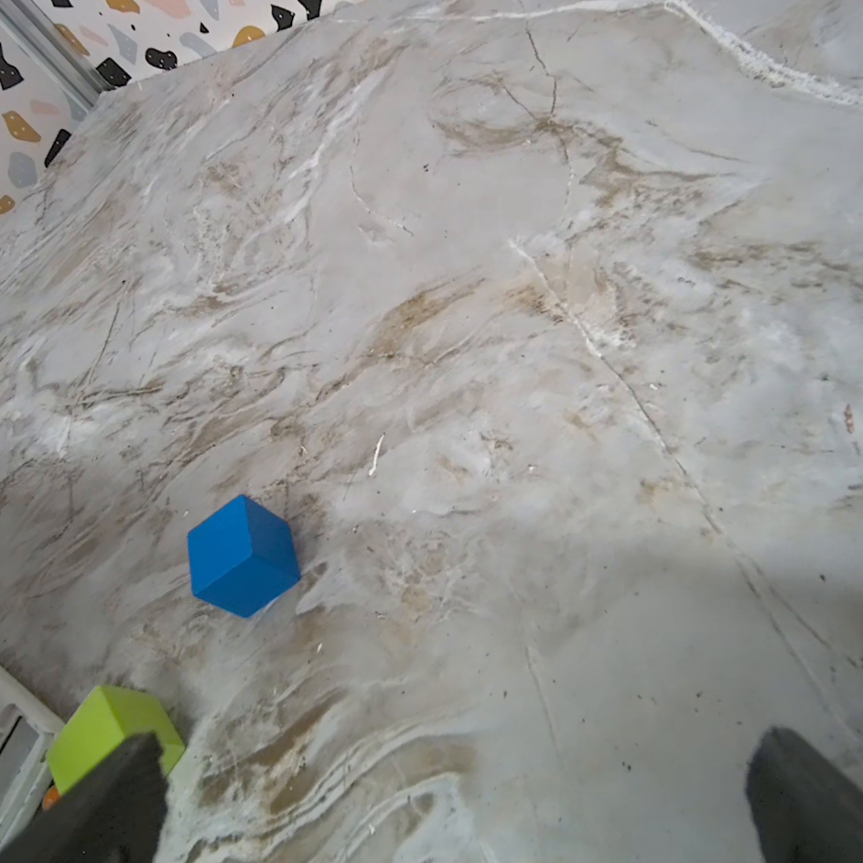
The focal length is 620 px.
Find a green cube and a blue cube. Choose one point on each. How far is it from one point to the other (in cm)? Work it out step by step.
Green cube: pixel (116, 713), depth ~ 22.9 cm
Blue cube: pixel (238, 545), depth ~ 23.9 cm
Offset across the image ~ 7.0 cm
Depth offset = 23.9 - 22.9 = 1.0 cm
Straight-line distance = sqrt(offset across the image**2 + depth offset**2) = sqrt(7.0**2 + 1.0**2) = 7.1 cm
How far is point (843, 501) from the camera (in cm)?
18.3
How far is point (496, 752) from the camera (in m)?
0.190
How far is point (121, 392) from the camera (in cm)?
39.3
